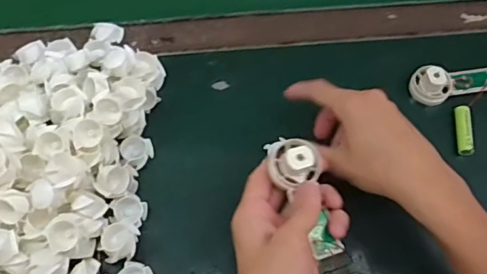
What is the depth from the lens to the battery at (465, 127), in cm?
48.4
